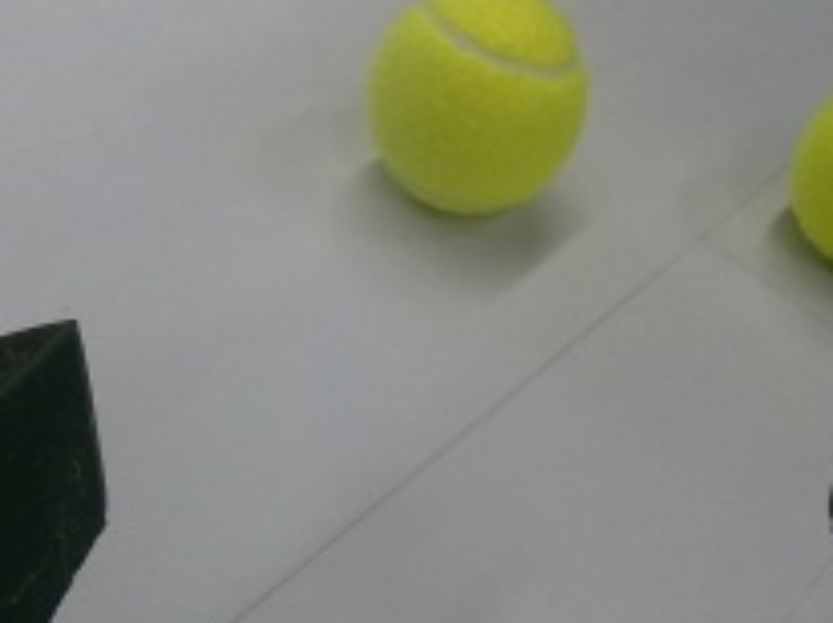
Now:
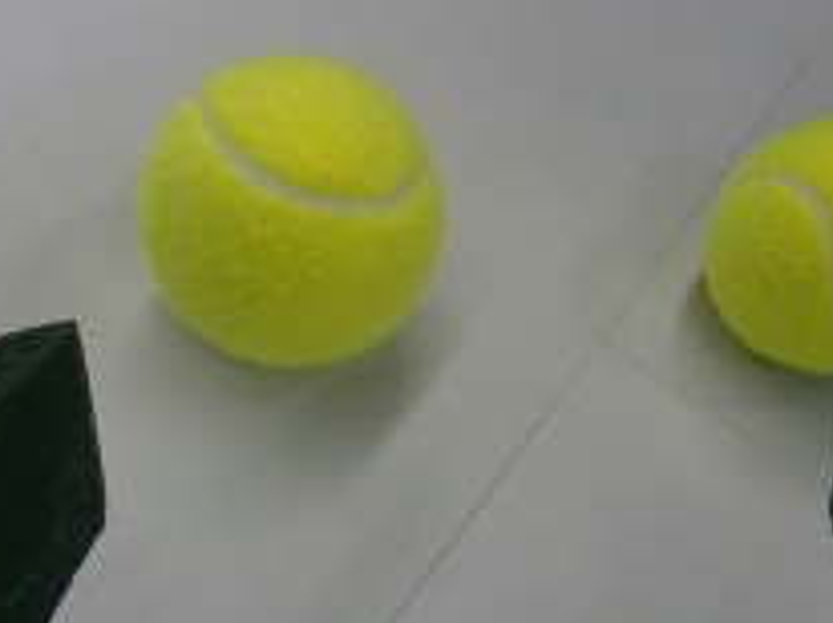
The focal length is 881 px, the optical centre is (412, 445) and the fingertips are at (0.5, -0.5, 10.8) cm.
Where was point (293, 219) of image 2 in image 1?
[483, 72]
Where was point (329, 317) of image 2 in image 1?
[499, 151]
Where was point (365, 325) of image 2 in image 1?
[524, 164]
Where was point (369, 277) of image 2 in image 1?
[532, 124]
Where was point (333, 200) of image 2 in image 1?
[512, 63]
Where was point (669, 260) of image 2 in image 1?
[764, 193]
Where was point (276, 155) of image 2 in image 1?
[476, 30]
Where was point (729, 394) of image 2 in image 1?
[803, 286]
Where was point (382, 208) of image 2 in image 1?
[546, 77]
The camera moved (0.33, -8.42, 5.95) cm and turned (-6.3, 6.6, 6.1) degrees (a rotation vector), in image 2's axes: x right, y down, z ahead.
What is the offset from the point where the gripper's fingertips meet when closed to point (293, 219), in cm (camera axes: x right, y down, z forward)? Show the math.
Match in image 1: (483, 72)
Lens distortion: small
With the camera's turn undone = (483, 72) rotated by (6.3, -6.6, -6.1) degrees = (335, -49)
Disparity in y = -49 − 219 = -268 px
Pixels from centre = -49 − 445 = -494 px
Depth = (focal length × move down − pixels from centre × move ahead) ÷ disparity = (881 × (-8.42) − (-494) × 5.95) ÷ (-268) = (-7418.02 − (-2939.3)) ÷ (-268) = -4478.72 ÷ (-268) = 16.7 cm
Right of the camera = (x − centre x) × depth ÷ focal length = (293 − 412) × 16.7 ÷ 881 = -2.3 cm
Down from the camera = (y − centre y) × depth ÷ focal length = (219 − 445) × 16.7 ÷ 881 = -4.3 cm
Offset = (right, down, depth) − fingertips = (-2.3, -4.3, 16.7) − (0.5, -0.5, 10.8) = (-2.8, -3.8, 5.9) cm
Would the fingertips close on that exact spot? no
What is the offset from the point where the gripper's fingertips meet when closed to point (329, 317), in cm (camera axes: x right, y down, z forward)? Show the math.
Match in image 1: (499, 151)
Lens distortion: small
With the camera's turn undone = (499, 151) rotated by (6.3, -6.6, -6.1) degrees = (361, 37)
Disparity in y = 37 − 317 = -280 px
Pixels from centre = 37 − 445 = -408 px
Depth = (focal length × move down − pixels from centre × move ahead) ÷ disparity = (881 × (-8.42) − (-408) × 5.95) ÷ (-280) = (-7418.02 − (-2427.6)) ÷ (-280) = -4990.42 ÷ (-280) = 17.8 cm
Right of the camera = (x − centre x) × depth ÷ focal length = (329 − 412) × 17.8 ÷ 881 = -1.7 cm
Down from the camera = (y − centre y) × depth ÷ focal length = (317 − 445) × 17.8 ÷ 881 = -2.6 cm
Offset = (right, down, depth) − fingertips = (-1.7, -2.6, 17.8) − (0.5, -0.5, 10.8) = (-2.2, -2.1, 7.0) cm
Would the fingertips close on that exact spot? no
